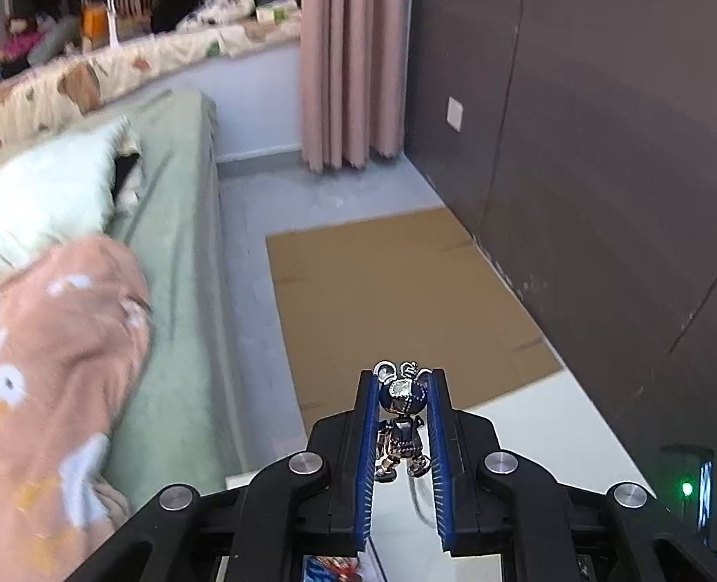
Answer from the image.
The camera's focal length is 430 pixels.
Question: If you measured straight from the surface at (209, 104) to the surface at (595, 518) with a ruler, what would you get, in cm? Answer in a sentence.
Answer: The actual distance between the surface at (209, 104) and the surface at (595, 518) is close to 163.6 centimetres.

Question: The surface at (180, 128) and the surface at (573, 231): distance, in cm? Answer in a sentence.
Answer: Measured point to point, the surface at (180, 128) and the surface at (573, 231) are 112.3 centimetres apart.

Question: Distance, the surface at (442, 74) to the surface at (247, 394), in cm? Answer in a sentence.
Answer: The Euclidean distance from the surface at (442, 74) to the surface at (247, 394) measures 123.9 centimetres.

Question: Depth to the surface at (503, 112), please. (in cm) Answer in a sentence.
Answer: In camera coordinates, the surface at (503, 112) has a depth of 109.2 centimetres.

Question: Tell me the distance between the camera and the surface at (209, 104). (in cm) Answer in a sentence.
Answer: From the viewpoint of this photo, the surface at (209, 104) is 139.6 centimetres away.

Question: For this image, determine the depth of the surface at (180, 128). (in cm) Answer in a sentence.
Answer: The z-distance from the camera to the surface at (180, 128) is 111.6 centimetres.

